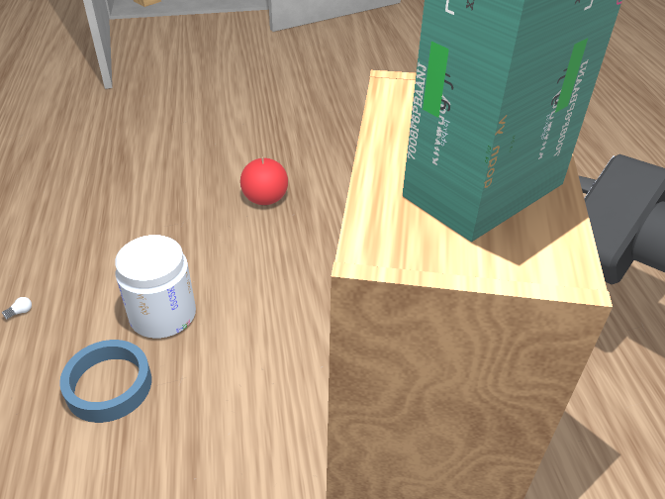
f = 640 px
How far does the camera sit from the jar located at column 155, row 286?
71.5 centimetres
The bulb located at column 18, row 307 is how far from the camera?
78.4 centimetres
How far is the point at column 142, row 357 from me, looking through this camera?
72.0 centimetres
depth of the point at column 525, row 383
41.2 centimetres
